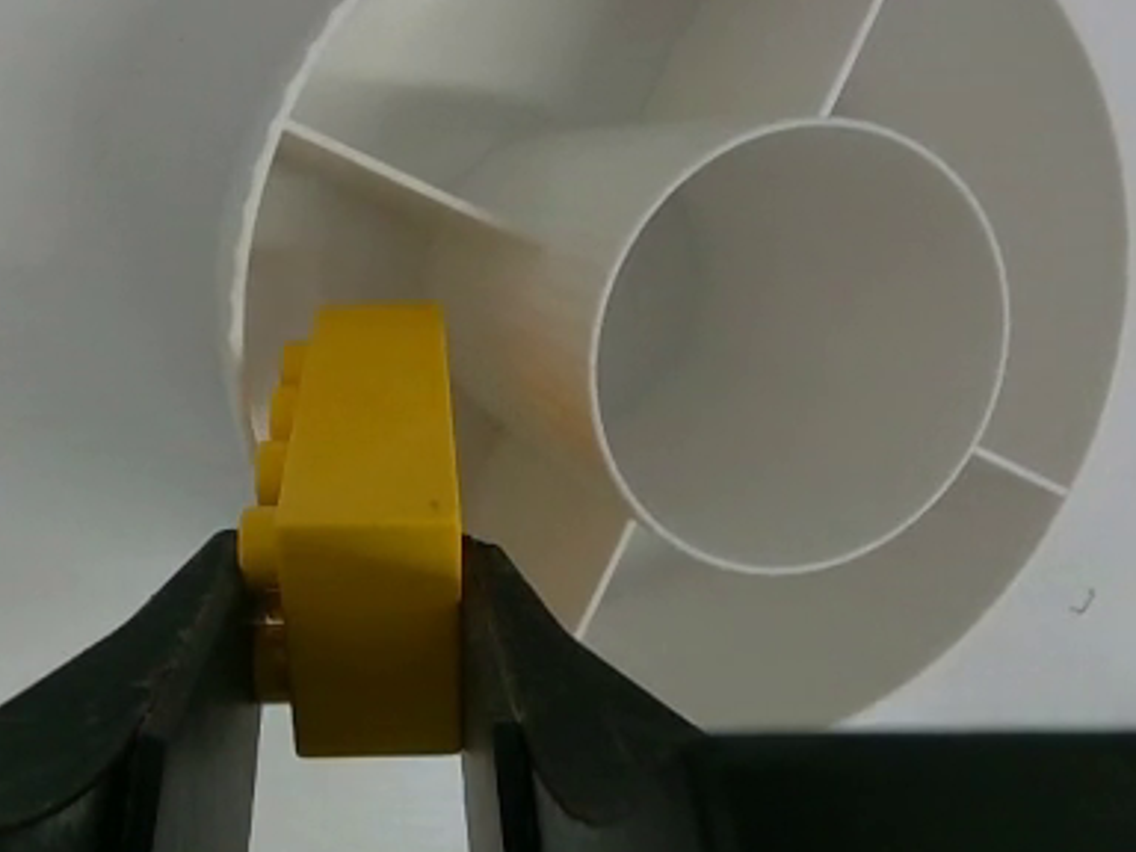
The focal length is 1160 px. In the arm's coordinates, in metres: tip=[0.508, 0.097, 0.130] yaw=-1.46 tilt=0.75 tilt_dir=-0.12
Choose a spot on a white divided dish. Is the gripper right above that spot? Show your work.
White divided dish: at (773, 167)
Spot straight below the gripper: (361, 562)
Gap right in the picture ≈ 0.067 m
Gap up in the picture ≈ 0.051 m
Picture right, in the arm's axes = (cos(yaw), sin(yaw)) = (cos(-1.46), sin(-1.46)) = (0.111, -0.994)
Picture up, in the arm's axes = (-sin(yaw), cos(yaw)) = (0.994, 0.111)
Move = gap right * picture right + gap up * picture up = 0.067 * (0.111, -0.994) + 0.051 * (0.994, 0.111) = (0.058, -0.061) m
New position = tip + move = (0.508, 0.097) + (0.058, -0.061) = (0.566, 0.036) m
Distance to move = sqrt(0.058^2 + (-0.061)^2) = 0.084 m
Lined up (within 0.02 m)? 0.084 >= 0.02, so no
